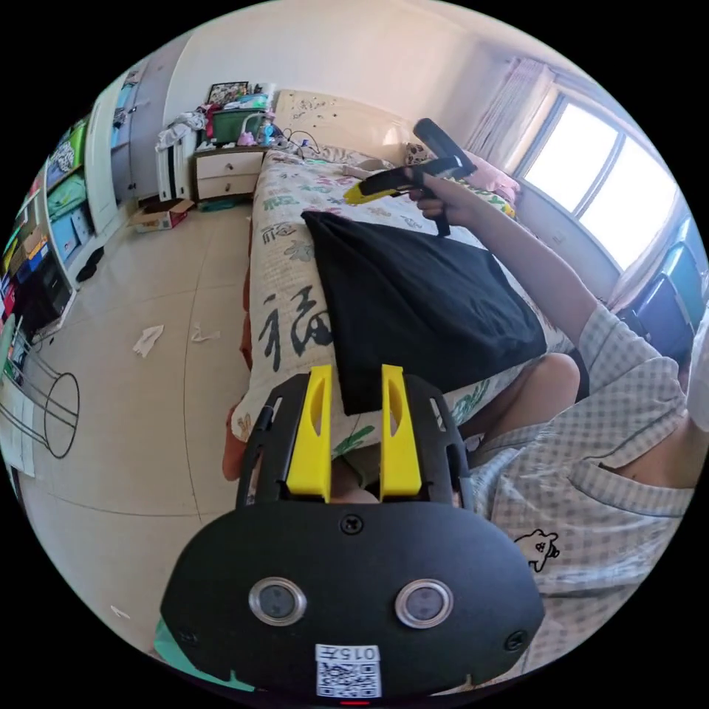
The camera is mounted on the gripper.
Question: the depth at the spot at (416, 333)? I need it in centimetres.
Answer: Around 27 cm.

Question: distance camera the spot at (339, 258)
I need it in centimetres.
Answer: Roughly 29 cm.

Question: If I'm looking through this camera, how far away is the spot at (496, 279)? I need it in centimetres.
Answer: About 54 cm from the camera.

